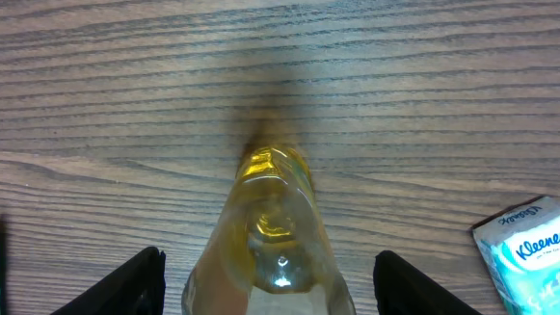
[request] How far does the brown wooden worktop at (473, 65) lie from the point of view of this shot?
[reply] Around 181 millimeters
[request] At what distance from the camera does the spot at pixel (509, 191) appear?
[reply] Around 198 millimeters
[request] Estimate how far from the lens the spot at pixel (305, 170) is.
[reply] Around 192 millimeters
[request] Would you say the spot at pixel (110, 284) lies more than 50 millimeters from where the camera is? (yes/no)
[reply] Yes
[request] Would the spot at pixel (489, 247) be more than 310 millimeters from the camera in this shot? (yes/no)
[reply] No
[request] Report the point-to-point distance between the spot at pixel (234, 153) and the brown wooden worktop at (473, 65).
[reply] Around 151 millimeters
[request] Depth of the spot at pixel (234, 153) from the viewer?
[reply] Around 192 millimeters
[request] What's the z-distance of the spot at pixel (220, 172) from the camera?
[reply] Around 195 millimeters
